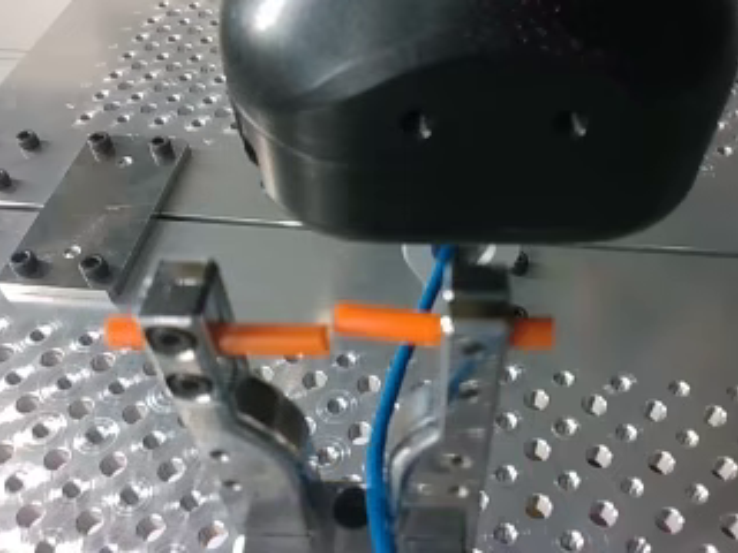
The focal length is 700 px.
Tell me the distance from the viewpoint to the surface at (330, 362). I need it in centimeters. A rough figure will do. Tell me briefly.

From where the picture was taken, the surface at (330, 362) is about 26 centimeters away.

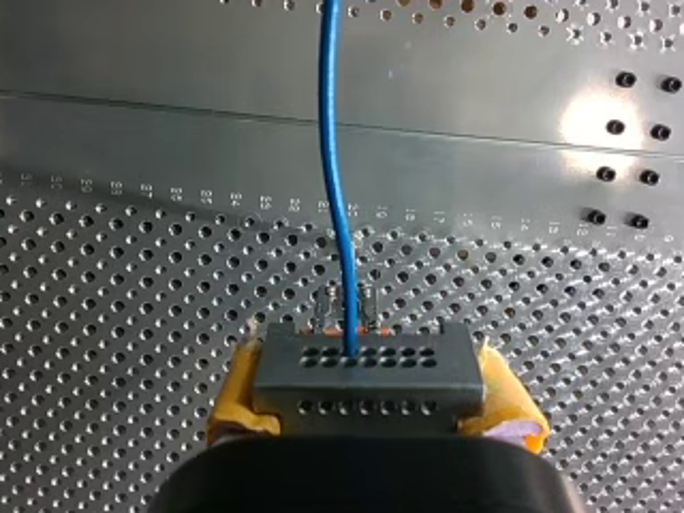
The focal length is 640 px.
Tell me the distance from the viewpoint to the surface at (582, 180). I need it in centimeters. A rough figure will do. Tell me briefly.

From where the picture was taken, the surface at (582, 180) is about 43 centimeters away.

